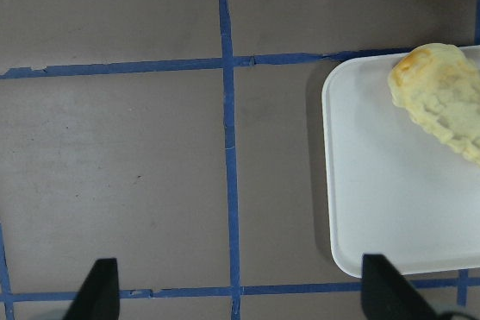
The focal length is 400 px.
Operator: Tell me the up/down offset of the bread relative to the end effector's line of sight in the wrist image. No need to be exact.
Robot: 7 centimetres up.
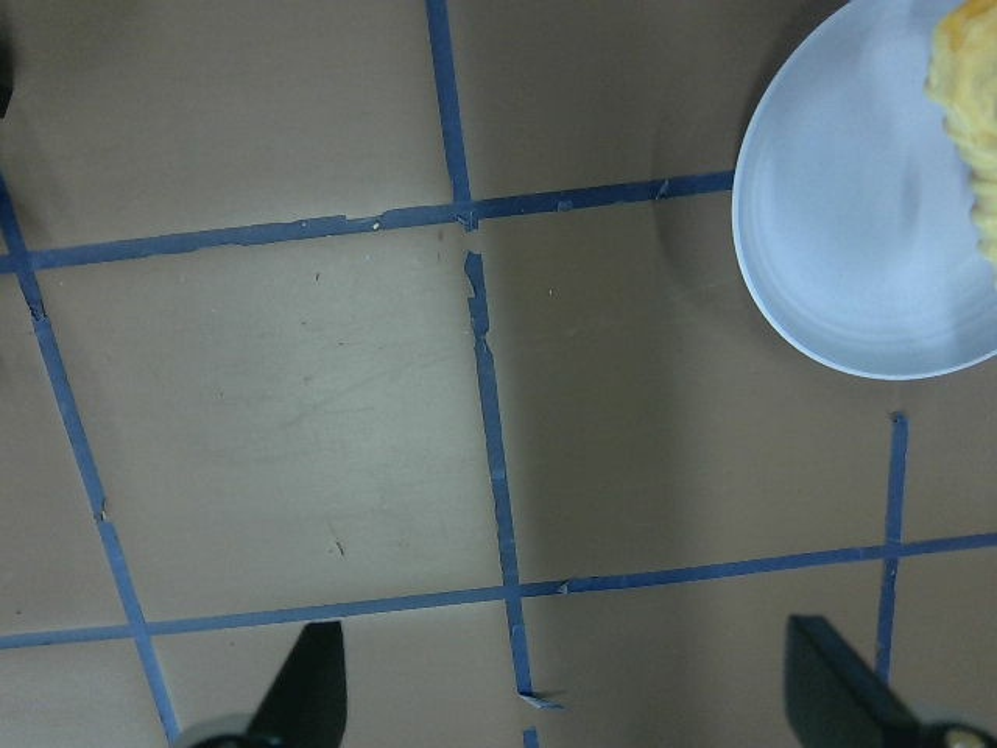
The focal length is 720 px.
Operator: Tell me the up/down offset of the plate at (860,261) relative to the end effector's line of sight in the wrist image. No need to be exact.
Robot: 10 centimetres up.
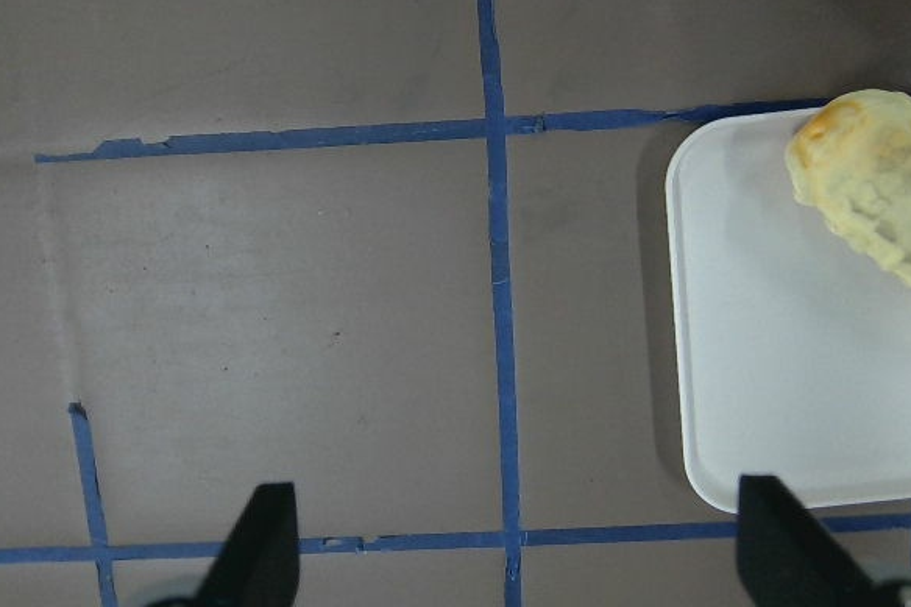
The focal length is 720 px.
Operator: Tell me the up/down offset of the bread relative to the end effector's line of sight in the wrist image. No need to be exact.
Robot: 7 centimetres up.
